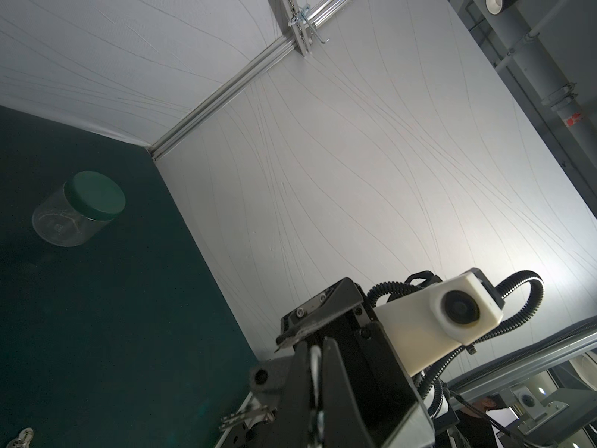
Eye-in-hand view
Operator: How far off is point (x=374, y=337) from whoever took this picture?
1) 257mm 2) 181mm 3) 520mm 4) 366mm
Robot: 2)
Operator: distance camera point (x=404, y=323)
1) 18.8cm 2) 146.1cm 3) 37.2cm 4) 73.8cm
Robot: 1)
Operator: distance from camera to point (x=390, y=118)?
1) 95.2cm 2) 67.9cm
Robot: 2)
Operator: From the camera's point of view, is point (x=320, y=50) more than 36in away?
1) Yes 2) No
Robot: 2)
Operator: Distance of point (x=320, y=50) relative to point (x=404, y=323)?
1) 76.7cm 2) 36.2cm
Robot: 1)
